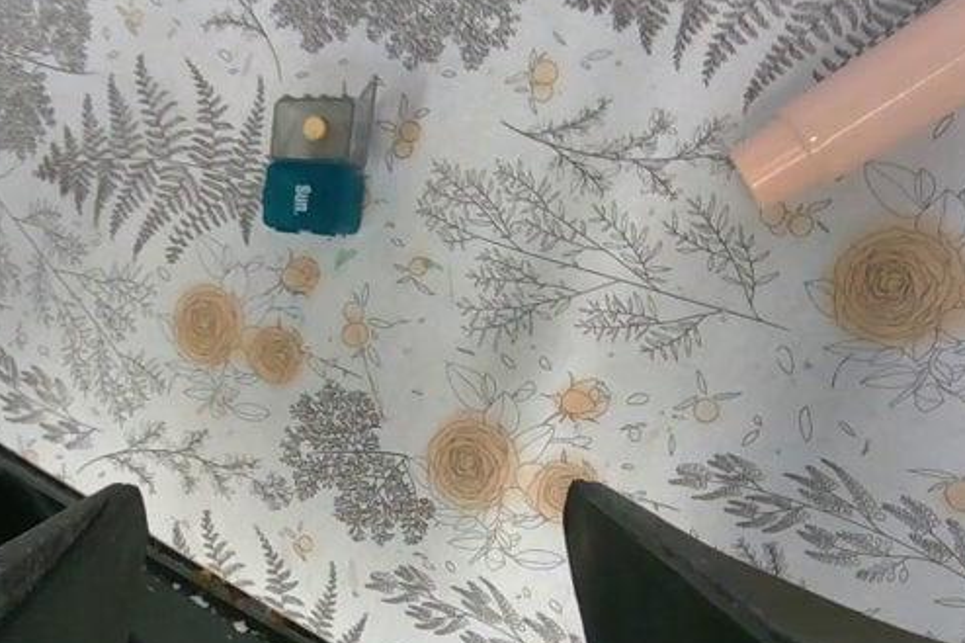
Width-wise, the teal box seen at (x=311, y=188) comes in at 0.030 m.
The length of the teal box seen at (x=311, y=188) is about 0.044 m.
